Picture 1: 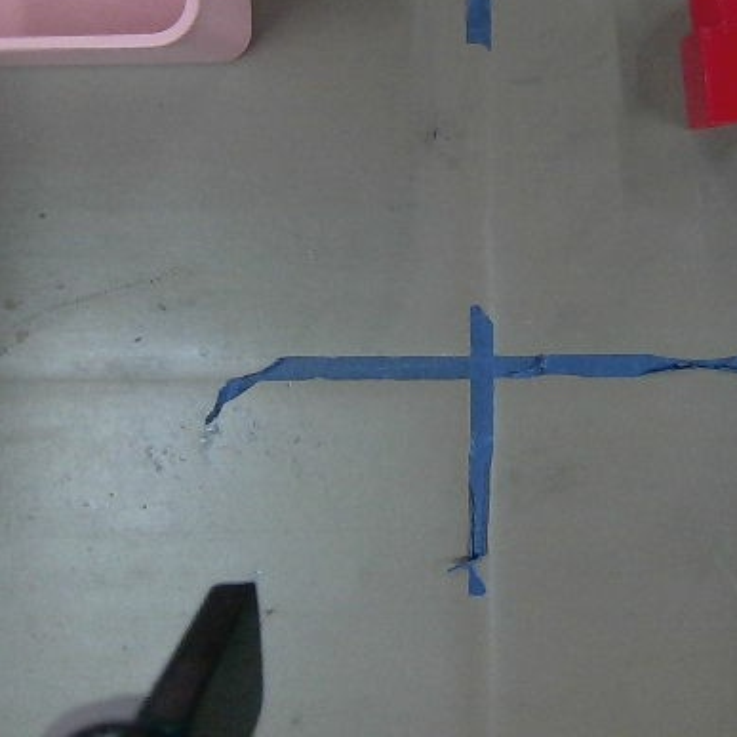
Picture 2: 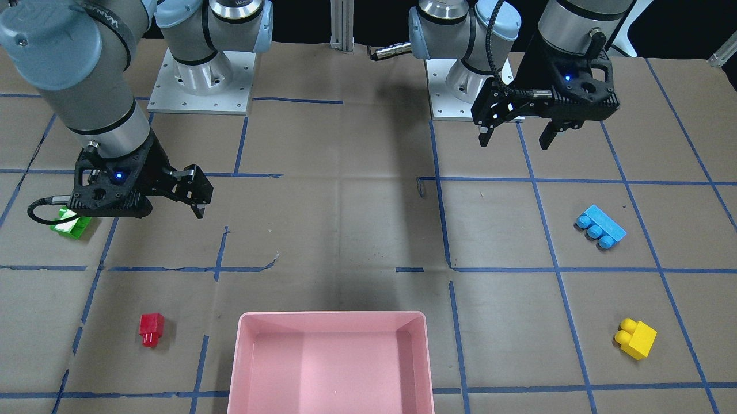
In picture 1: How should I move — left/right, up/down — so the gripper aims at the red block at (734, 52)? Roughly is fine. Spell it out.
right by four inches, then up by five inches
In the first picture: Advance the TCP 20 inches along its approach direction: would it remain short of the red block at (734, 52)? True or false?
false
